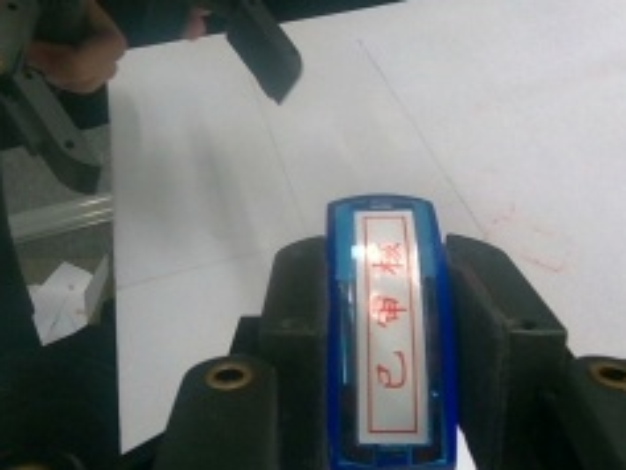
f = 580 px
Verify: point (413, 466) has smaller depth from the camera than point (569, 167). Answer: Yes
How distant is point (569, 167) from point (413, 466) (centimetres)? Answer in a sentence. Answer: A string stretched from point (413, 466) to point (569, 167) would measure 30.6cm.
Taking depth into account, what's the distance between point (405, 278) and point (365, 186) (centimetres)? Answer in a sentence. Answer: Point (405, 278) and point (365, 186) sit about 26.0cm from each other.
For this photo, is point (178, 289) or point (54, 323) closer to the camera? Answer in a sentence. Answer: Of point (54, 323) and point (178, 289), the one nearer the lens is point (178, 289).
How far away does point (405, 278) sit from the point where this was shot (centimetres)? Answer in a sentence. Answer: From where the picture was taken, point (405, 278) is about 8.9cm away.
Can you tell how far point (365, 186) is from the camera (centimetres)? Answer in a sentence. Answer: Point (365, 186) is at a depth of 34.6cm.
